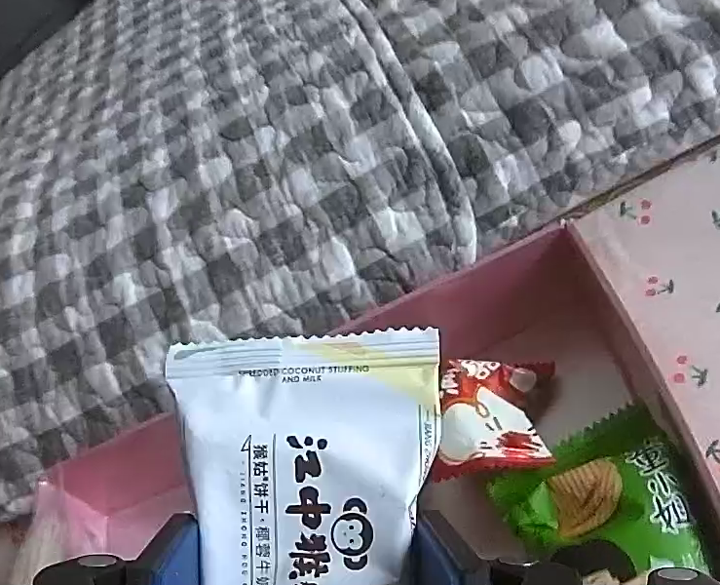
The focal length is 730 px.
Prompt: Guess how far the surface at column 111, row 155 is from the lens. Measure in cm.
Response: About 38.5 cm

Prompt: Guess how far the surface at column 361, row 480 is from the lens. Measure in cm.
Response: About 13.1 cm

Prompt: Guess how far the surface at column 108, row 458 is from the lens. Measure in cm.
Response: About 29.0 cm

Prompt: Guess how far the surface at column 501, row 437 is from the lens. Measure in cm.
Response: About 21.6 cm

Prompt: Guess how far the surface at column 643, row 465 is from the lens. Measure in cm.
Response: About 18.7 cm

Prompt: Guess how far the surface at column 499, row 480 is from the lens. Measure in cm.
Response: About 21.6 cm

